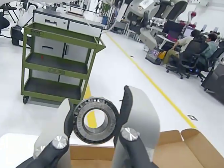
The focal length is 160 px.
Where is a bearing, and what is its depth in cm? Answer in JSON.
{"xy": [95, 137], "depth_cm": 11.8}
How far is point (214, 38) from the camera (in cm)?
374.1
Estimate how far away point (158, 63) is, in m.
4.141
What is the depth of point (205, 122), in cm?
237.0
